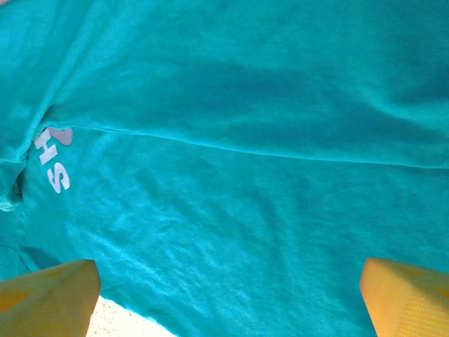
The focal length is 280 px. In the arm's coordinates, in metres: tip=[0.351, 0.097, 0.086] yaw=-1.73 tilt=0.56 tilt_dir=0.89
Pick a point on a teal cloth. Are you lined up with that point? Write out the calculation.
Teal cloth: pixel (257, 149)
Where the gripper would land: (291, 210)
Error right in the picture ≈ -0.019 m
Error up in the picture ≈ 0.034 m
Picture right, in the arm's axes = (cos(yaw), sin(yaw)) = (cos(-1.73), sin(-1.73)) = (-0.159, -0.987)
Picture up, in the arm's axes = (-sin(yaw), cos(yaw)) = (0.987, -0.159)
Move = error right · picture right + error up · picture up = -0.019 · (-0.159, -0.987) + 0.034 · (0.987, -0.159) = (0.037, 0.013) m
Target = tip + move = (0.351, 0.097) + (0.037, 0.013) = (0.388, 0.110) m
Distance to move = √(0.037² + 0.013²) = 0.039 m
Lined up (within 0.02 m)? 0.039 ≥ 0.02, so no
